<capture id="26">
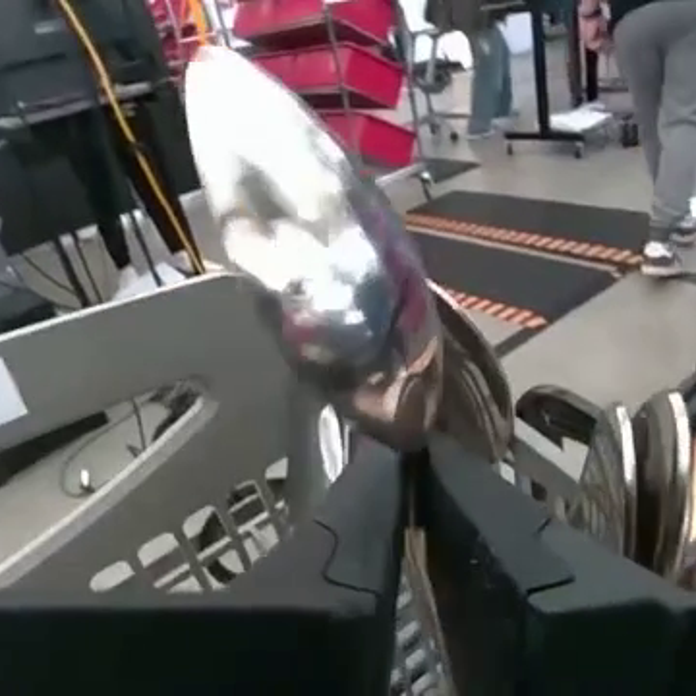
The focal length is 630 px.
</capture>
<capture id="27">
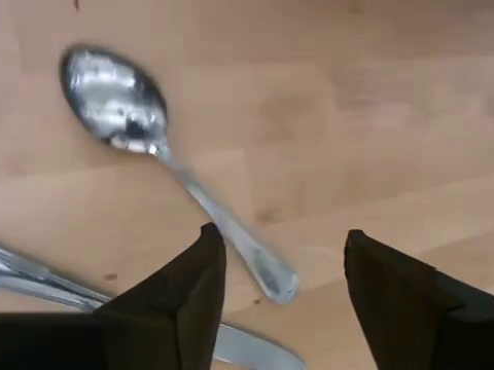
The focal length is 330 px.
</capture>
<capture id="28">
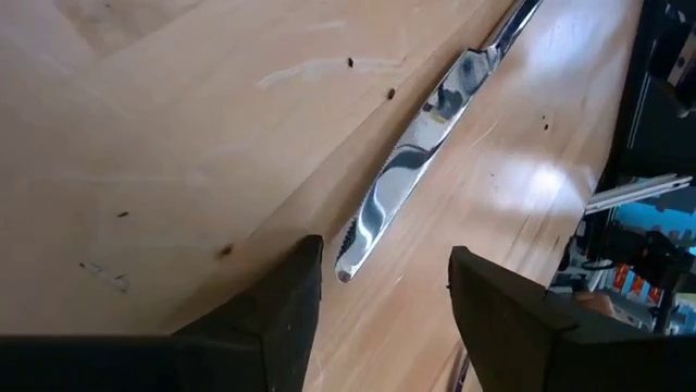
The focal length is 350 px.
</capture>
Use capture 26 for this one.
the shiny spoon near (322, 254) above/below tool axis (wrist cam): Up: 4.0 cm.
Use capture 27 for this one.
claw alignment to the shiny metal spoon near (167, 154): Left: 5.4 cm, up: 1.3 cm.
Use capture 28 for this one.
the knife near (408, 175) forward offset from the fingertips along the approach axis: 2.0 cm.
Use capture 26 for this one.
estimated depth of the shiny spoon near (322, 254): 8.0 cm.
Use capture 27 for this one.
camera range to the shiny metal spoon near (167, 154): 17.2 cm.
